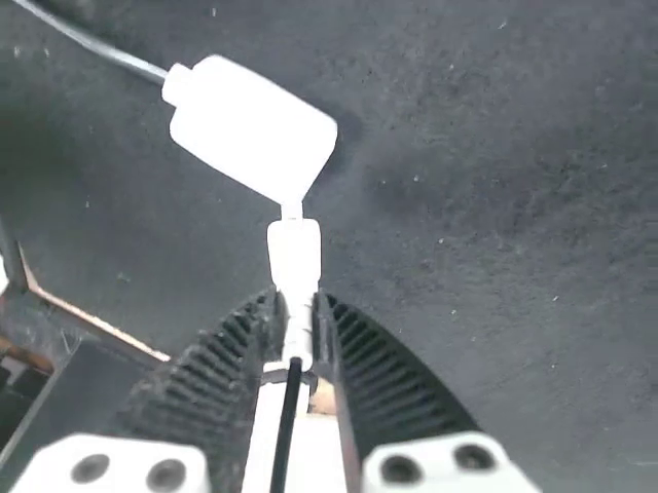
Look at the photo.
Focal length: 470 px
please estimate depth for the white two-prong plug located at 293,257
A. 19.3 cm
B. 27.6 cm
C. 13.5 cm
C.
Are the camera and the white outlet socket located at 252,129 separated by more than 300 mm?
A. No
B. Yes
A.
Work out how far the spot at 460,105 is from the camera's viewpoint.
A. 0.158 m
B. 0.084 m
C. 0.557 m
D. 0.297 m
A.
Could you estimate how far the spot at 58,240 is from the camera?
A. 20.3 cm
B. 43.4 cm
A.
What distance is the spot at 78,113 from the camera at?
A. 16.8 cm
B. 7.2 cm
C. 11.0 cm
A.
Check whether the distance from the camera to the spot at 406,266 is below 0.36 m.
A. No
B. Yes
B.
